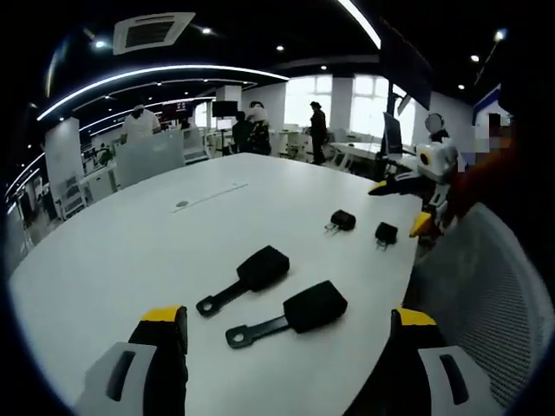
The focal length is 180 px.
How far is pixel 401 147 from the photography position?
0.916 meters

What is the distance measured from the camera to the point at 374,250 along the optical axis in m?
0.346

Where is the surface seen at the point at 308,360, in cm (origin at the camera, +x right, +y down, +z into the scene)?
(2.8, 16.3, 16.5)

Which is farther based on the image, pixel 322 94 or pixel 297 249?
pixel 322 94

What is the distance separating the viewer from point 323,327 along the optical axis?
8.11 inches

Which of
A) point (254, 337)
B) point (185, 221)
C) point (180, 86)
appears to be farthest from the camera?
point (180, 86)

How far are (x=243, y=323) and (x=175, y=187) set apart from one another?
629mm

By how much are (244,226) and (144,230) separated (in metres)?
0.271

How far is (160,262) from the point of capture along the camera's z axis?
0.286m

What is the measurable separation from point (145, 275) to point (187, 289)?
10.2 cm

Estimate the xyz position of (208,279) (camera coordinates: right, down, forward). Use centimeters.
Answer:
(-12.3, 9.6, 26.8)

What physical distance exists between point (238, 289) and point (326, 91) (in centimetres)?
540.4

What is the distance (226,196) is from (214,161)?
59.0 cm

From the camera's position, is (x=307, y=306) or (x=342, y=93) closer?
(x=307, y=306)

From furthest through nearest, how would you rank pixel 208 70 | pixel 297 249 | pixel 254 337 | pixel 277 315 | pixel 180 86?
pixel 180 86
pixel 208 70
pixel 297 249
pixel 277 315
pixel 254 337

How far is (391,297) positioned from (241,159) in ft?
3.483

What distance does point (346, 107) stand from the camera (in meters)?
3.934

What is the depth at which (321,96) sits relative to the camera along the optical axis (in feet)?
13.776

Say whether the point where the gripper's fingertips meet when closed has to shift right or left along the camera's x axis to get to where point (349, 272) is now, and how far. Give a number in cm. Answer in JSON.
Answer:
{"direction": "right", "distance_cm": 10.8}

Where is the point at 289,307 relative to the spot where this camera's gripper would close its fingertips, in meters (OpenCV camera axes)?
(0.003, 0.051, 0.097)

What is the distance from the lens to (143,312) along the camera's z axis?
0.188m

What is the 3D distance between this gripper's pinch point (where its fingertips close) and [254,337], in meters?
0.118

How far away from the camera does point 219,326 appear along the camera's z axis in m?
0.199

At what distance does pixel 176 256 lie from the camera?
307mm

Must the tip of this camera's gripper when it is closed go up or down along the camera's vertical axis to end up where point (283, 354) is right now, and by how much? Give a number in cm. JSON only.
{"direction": "down", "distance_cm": 9.9}

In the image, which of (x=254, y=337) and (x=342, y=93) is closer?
(x=254, y=337)

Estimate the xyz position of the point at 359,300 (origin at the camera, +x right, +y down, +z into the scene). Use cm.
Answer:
(11.3, 12.2, 24.2)
